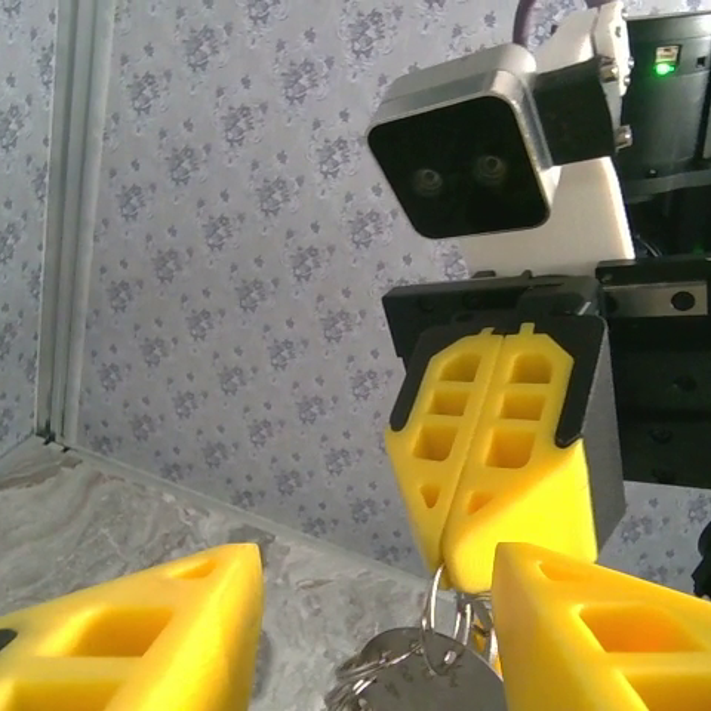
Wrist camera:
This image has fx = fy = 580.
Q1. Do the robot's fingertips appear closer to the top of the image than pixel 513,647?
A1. Yes.

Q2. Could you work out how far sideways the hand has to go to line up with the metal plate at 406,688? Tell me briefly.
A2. 0.8 cm right.

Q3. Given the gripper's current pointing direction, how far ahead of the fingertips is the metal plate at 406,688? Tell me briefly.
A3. Roughly 2.3 cm ahead of the tips.

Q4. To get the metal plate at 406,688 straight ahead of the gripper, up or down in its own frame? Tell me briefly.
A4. Shift down.

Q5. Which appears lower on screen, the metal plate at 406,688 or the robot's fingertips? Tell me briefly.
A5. The metal plate at 406,688 is lower in the photo.

